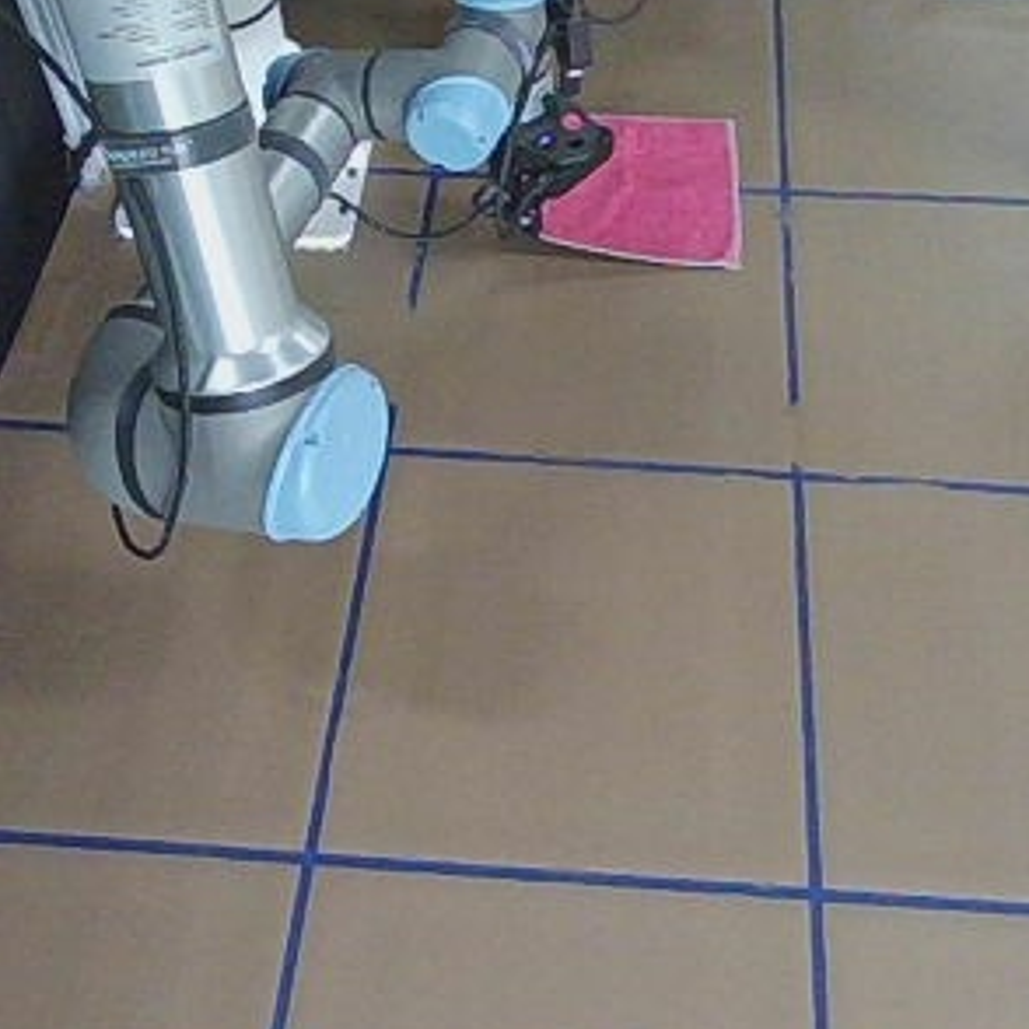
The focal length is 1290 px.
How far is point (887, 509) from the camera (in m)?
1.216
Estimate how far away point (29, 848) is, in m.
1.026
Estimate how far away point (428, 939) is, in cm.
98.4
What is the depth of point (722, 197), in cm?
145.1
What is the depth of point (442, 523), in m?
1.199
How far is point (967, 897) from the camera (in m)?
1.003
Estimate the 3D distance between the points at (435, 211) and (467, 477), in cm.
37.2
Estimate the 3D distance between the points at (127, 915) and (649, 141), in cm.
99.8
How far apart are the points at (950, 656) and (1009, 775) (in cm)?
11.4
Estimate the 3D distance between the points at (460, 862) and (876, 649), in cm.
40.3
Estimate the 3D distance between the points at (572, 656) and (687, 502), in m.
0.196
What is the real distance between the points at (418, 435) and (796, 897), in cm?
55.5
